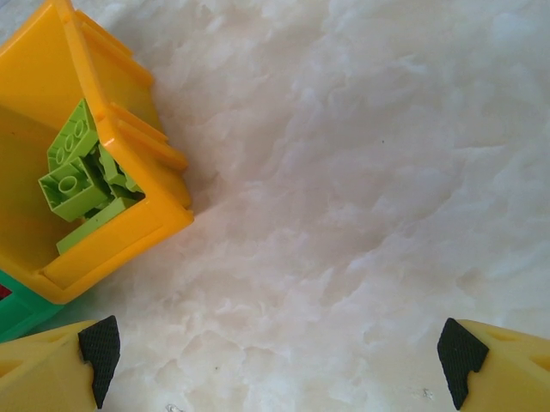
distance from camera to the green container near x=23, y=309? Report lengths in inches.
9.1 inches
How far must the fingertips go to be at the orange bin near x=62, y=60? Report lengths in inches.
11.0 inches
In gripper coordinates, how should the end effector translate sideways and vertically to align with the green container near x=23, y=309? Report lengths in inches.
6.9 inches left, then 3.6 inches down
